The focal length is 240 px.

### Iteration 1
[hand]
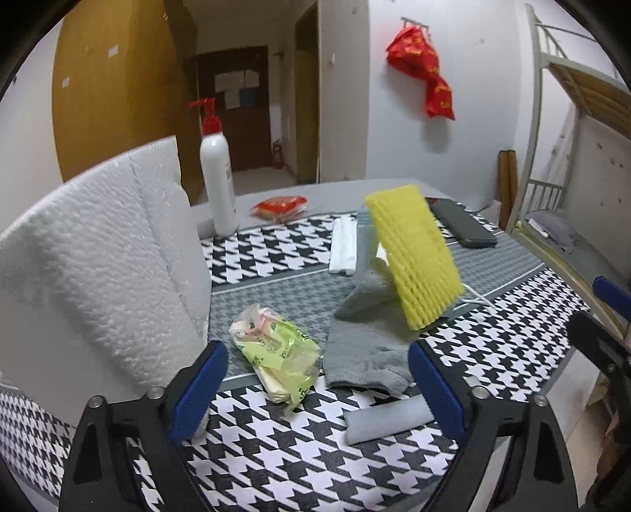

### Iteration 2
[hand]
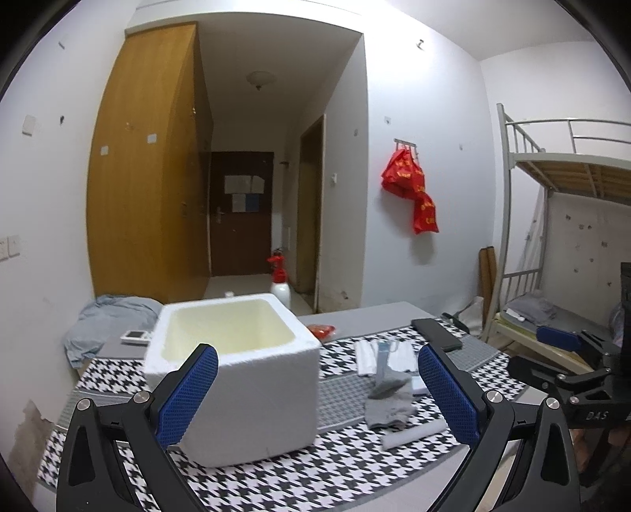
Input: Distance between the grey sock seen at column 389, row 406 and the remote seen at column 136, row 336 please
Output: 56.8 cm
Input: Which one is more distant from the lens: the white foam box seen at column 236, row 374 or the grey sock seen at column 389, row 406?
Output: the grey sock
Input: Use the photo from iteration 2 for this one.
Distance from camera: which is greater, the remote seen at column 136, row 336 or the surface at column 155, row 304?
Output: the surface at column 155, row 304
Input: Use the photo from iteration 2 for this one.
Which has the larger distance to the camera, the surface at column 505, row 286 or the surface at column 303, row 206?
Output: the surface at column 303, row 206
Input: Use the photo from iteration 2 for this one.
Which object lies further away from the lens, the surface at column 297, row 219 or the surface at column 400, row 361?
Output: the surface at column 297, row 219
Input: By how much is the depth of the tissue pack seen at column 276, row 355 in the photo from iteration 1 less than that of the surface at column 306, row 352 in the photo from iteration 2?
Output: 6.6 cm
